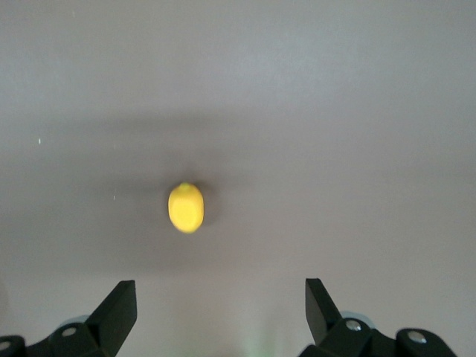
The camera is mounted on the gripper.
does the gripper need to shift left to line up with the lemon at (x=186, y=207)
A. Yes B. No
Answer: A. Yes
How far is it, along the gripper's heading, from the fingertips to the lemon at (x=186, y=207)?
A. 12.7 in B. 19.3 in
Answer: A. 12.7 in
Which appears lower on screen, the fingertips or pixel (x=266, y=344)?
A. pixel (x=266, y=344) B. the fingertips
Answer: A. pixel (x=266, y=344)
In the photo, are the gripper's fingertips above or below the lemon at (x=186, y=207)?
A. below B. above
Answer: A. below
